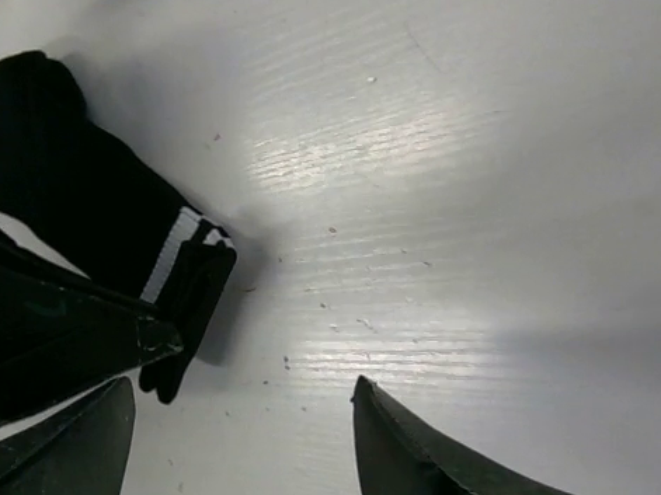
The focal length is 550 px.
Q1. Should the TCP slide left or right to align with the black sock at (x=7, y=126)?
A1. Easy: left.

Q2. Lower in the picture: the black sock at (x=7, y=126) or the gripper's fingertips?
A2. In the picture, the gripper's fingertips appear lower than the black sock at (x=7, y=126).

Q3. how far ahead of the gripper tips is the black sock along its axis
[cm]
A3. 19.3 cm in the pointing direction.

